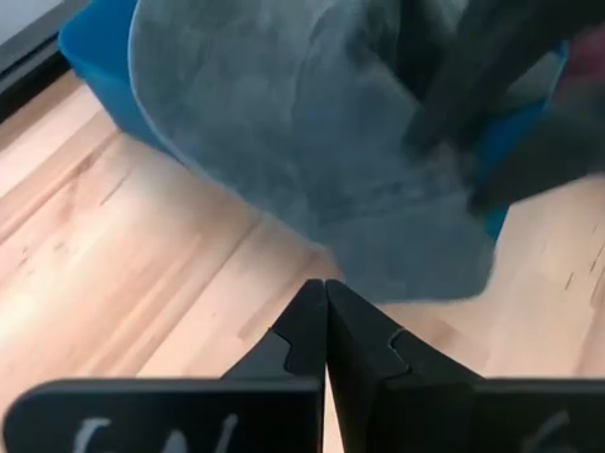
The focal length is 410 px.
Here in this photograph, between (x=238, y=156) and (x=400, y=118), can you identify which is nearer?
(x=400, y=118)

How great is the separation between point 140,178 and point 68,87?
0.096 m

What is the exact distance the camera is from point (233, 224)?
0.259 metres

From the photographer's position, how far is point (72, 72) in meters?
0.294

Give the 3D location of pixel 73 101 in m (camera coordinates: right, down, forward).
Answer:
(-0.163, -0.089, 0.284)

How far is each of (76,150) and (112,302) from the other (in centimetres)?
11.1

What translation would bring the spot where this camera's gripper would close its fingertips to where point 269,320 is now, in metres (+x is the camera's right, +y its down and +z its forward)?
(-0.026, 0.035, 0.128)

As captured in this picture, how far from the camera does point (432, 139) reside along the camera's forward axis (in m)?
0.153

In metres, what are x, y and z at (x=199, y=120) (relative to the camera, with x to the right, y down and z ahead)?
(-0.048, -0.049, 0.188)

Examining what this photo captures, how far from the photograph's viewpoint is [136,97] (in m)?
0.190

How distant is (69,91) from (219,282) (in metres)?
0.182

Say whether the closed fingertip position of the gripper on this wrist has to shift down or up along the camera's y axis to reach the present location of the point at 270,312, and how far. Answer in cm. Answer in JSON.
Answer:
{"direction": "down", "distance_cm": 3.1}

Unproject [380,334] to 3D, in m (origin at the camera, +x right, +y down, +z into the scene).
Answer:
(0.014, 0.019, 0.073)

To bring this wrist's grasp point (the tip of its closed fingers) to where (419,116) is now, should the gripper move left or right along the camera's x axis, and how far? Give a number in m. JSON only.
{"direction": "right", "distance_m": 0.037}

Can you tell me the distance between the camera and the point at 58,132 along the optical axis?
0.892ft

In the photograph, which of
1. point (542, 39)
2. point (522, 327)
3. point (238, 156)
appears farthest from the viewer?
point (522, 327)

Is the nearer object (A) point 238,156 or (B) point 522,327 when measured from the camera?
(A) point 238,156

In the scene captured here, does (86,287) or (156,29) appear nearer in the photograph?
(156,29)

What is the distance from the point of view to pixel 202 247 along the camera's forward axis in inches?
9.86

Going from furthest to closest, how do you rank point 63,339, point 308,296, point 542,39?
point 63,339, point 542,39, point 308,296

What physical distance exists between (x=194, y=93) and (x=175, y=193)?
0.096 meters

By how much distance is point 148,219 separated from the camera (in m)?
0.254

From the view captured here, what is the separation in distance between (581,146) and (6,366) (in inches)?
11.44

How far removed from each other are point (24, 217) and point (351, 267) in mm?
202

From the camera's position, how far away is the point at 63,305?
0.226 metres

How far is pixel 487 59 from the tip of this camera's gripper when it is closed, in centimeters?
9.9

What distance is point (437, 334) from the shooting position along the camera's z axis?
0.807 feet
